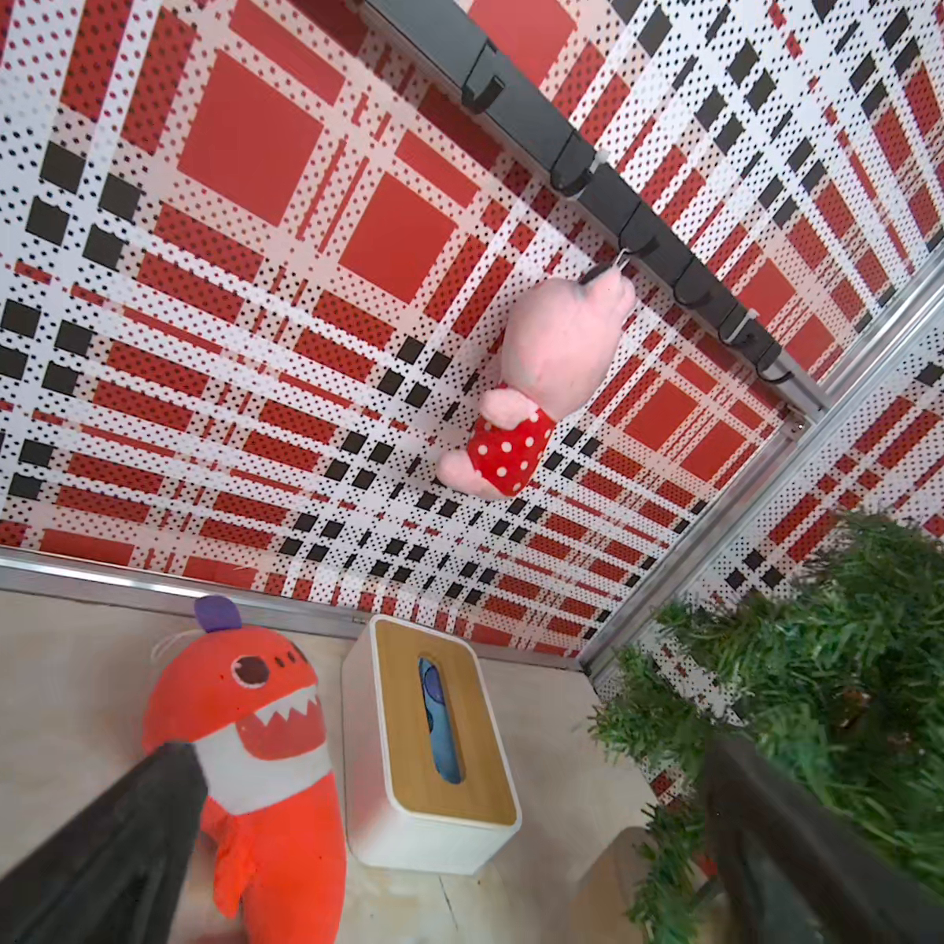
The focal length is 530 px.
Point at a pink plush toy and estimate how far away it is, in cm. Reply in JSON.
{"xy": [569, 319], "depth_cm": 38.4}
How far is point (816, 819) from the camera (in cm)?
7.1
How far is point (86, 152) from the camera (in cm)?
31.7
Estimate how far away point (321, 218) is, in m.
0.381
